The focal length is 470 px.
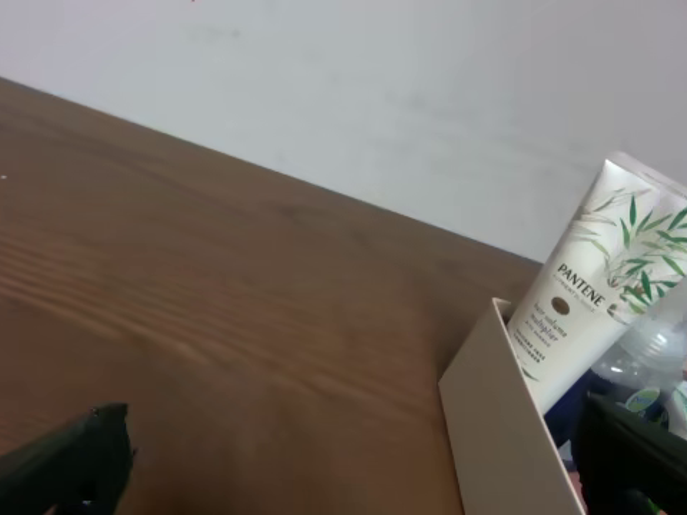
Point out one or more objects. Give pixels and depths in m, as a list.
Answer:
- tube (597, 279): 0.253 m

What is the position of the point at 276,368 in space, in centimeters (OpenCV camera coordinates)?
(-4.7, 7.8, 32.8)

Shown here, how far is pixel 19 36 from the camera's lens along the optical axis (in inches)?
21.31

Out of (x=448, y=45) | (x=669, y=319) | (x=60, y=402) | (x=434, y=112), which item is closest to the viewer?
(x=60, y=402)

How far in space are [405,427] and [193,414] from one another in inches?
5.64

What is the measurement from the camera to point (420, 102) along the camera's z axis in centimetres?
55.1

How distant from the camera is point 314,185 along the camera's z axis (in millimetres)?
613

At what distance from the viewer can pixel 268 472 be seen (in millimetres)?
262

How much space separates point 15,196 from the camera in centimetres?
38.6

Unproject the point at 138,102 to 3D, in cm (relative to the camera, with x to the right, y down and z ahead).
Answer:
(-25.4, -19.3, 57.3)

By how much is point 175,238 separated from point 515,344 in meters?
0.29

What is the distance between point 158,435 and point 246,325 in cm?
11.2

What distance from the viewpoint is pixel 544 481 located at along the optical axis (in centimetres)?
21.7

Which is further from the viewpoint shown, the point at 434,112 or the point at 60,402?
the point at 434,112

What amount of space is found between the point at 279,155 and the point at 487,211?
0.28 m

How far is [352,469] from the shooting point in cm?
28.2

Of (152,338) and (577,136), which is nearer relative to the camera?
(152,338)

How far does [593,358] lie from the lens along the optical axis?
26.5 centimetres
